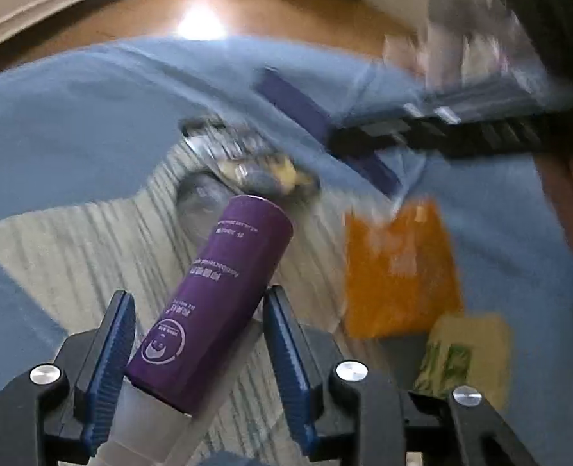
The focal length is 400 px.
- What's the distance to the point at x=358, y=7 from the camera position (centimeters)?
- 220.7 centimeters
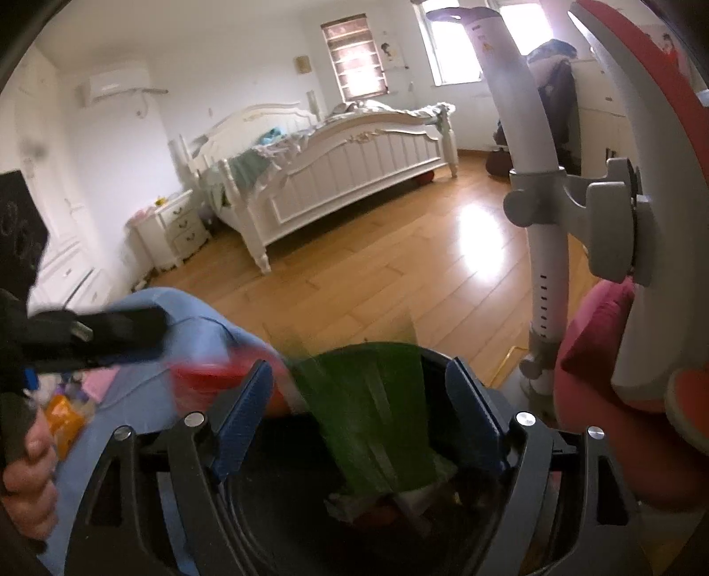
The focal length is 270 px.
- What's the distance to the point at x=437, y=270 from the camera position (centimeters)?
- 116.5 centimeters
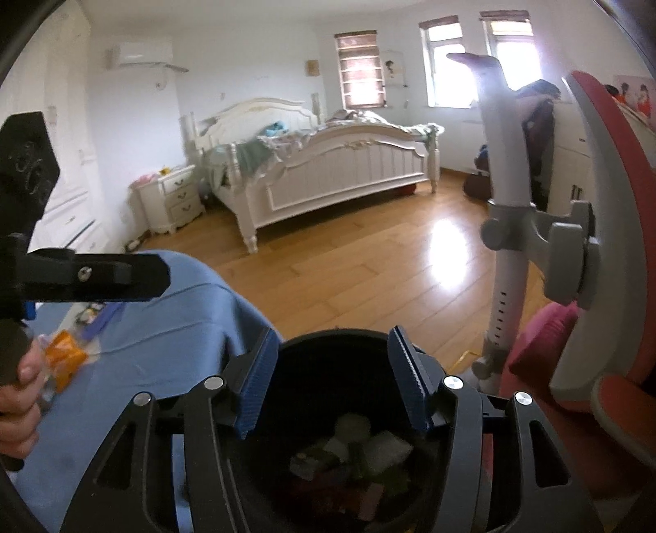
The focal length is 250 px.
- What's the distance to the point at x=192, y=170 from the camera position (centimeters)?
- 233.3 centimeters
